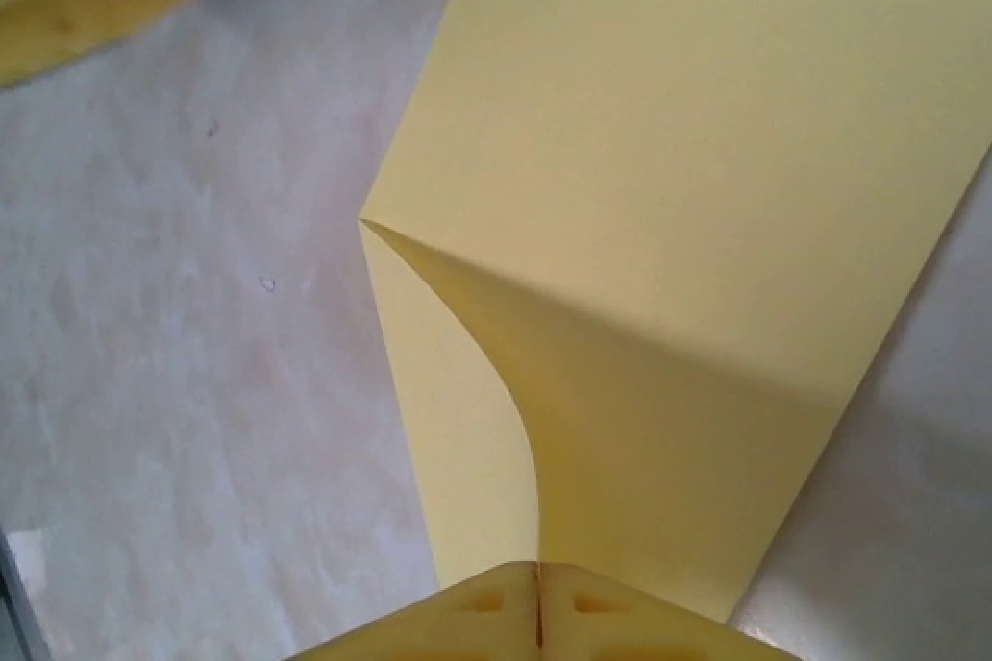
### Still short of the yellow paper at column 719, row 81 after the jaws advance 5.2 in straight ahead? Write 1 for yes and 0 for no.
0

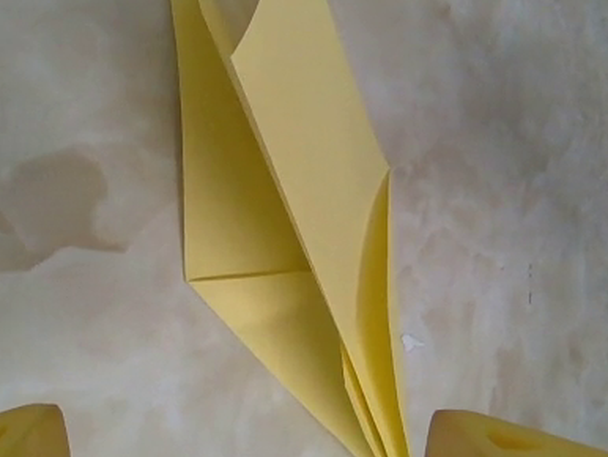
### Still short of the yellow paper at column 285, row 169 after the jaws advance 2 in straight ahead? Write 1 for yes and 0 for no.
1

